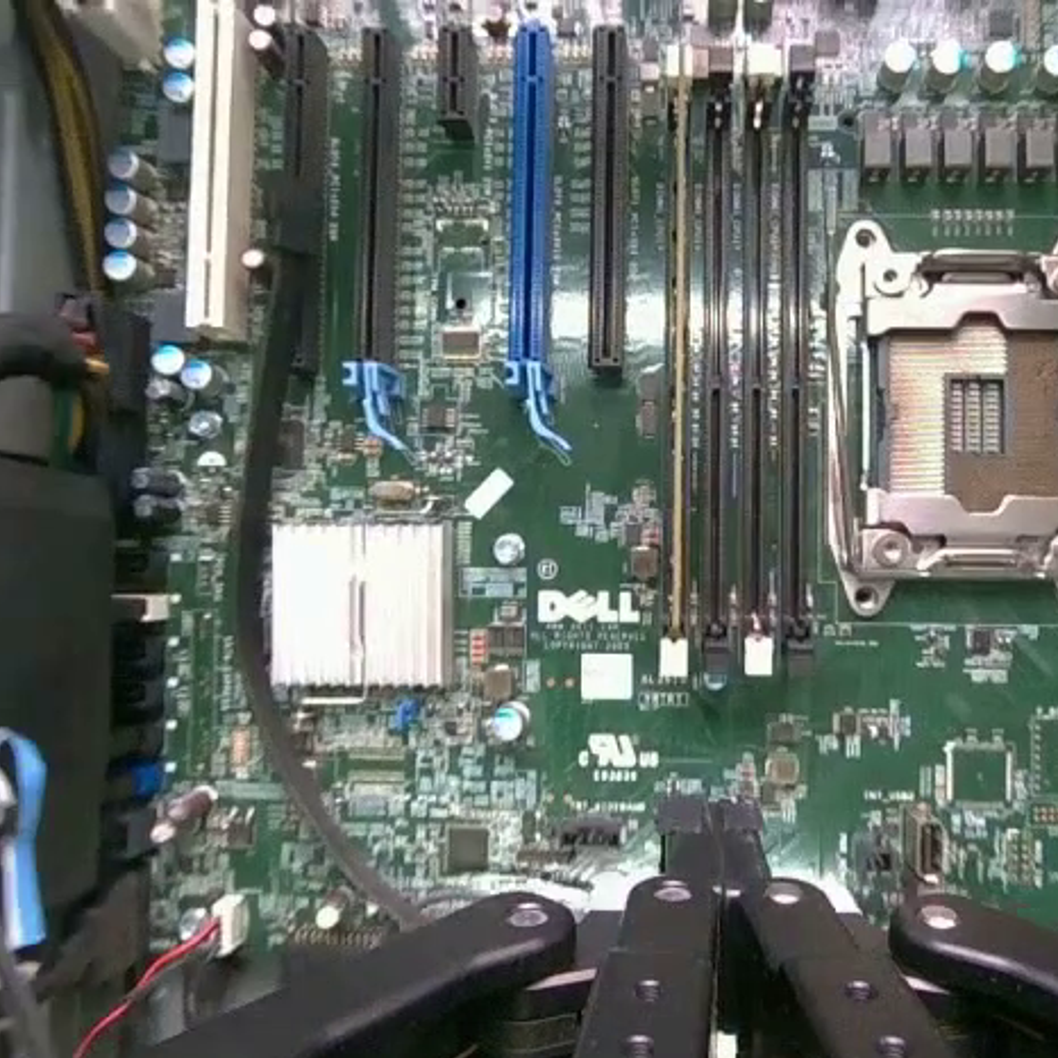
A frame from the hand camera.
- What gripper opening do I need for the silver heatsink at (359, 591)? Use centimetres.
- 4.7 cm
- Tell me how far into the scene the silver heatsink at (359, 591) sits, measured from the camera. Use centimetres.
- 23.1 cm
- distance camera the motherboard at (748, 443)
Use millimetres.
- 234 mm
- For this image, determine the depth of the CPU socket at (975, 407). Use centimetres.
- 23.4 cm
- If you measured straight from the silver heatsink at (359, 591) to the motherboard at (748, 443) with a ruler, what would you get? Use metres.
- 0.108 m
